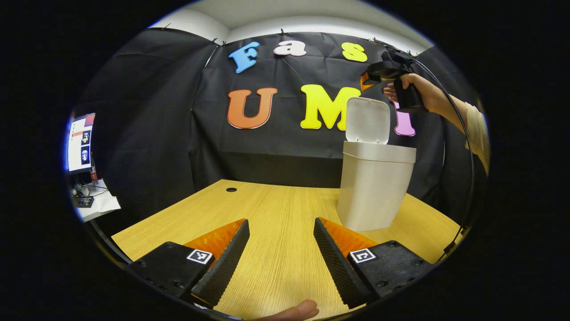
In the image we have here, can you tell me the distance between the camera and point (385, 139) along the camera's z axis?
42.8cm

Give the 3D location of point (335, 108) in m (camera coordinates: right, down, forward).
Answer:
(0.279, -0.344, 0.671)

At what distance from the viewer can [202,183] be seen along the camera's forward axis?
0.806m

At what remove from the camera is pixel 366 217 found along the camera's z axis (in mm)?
307

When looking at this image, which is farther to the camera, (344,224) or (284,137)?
(284,137)

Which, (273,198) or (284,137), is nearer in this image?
(273,198)

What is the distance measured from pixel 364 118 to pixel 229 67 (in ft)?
2.830

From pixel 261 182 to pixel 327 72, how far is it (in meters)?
0.828

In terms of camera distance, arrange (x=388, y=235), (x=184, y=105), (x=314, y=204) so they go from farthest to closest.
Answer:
(x=184, y=105), (x=314, y=204), (x=388, y=235)

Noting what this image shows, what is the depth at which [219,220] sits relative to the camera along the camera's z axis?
350mm

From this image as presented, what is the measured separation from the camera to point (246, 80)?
0.689m

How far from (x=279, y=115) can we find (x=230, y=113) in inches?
11.01

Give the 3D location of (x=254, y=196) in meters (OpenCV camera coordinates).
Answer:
(-0.113, 0.142, 0.547)

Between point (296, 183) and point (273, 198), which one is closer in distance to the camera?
point (273, 198)

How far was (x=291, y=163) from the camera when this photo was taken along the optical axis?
2.303ft

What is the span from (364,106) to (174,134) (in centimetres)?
92.4

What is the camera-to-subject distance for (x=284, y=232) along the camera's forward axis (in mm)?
327

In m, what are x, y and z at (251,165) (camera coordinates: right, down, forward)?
(-0.170, 0.002, 0.741)

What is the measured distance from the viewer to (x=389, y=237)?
25.9 centimetres

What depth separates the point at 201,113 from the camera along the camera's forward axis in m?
0.714

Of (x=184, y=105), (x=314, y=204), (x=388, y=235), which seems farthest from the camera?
(x=184, y=105)

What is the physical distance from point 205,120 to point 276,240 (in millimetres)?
795

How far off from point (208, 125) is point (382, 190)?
87.8 cm
